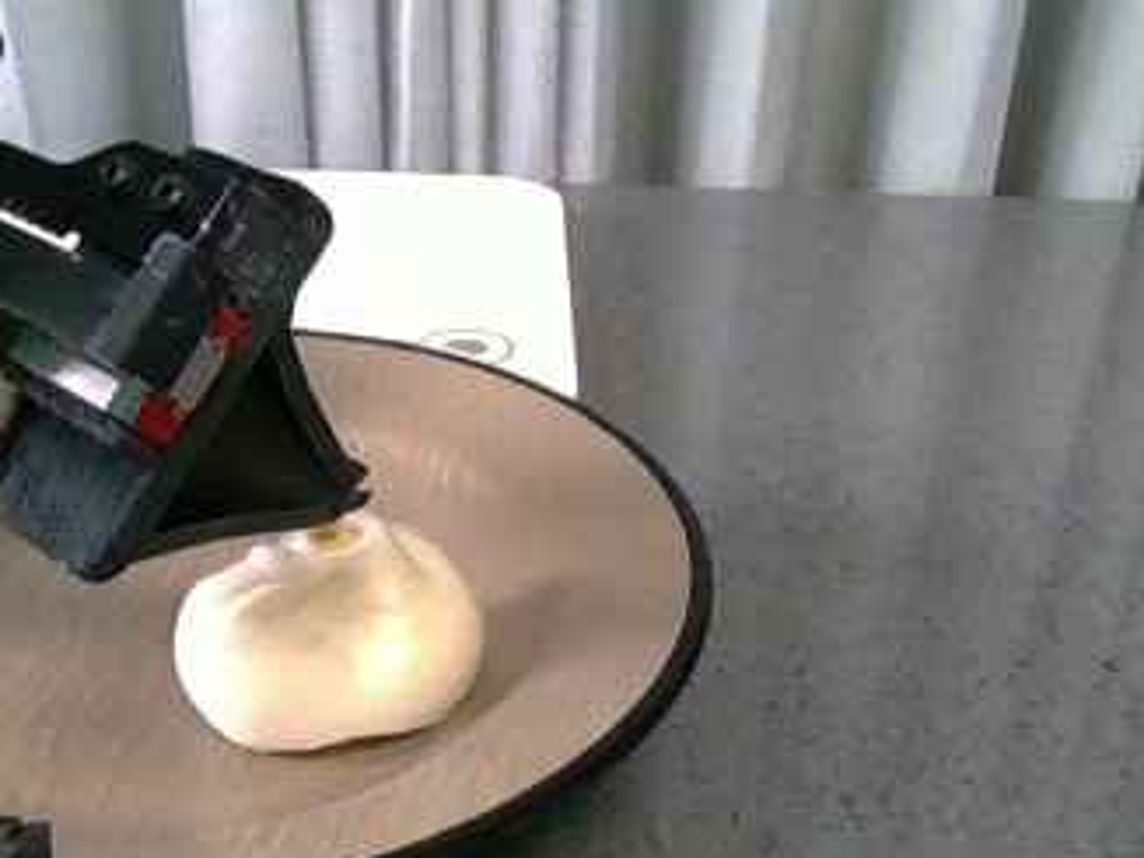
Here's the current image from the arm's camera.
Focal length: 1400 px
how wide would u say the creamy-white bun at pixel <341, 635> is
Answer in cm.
It measures about 4.0 centimetres.

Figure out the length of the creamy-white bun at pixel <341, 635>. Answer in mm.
close to 57 millimetres

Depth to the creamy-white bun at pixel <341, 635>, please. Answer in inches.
Close to 10.0 inches.

